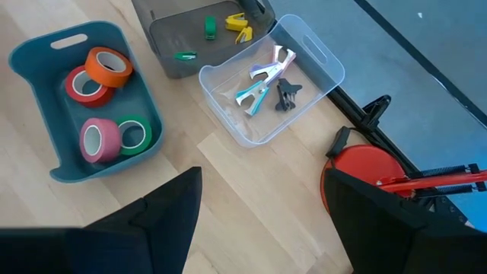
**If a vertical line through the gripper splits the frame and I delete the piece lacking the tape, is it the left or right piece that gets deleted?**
right

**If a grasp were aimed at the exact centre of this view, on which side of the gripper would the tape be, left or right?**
left

